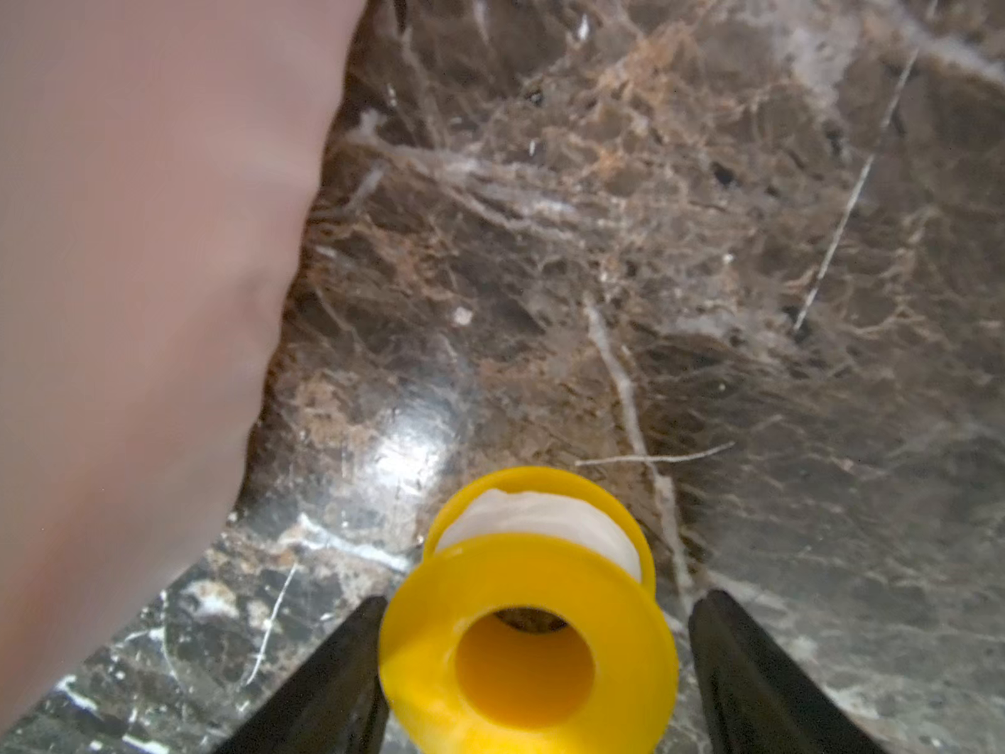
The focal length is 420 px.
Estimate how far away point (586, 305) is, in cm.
9.0
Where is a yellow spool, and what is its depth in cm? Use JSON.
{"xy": [486, 689], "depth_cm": 8.7}
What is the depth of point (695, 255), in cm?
8.6
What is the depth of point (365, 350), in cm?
9.6
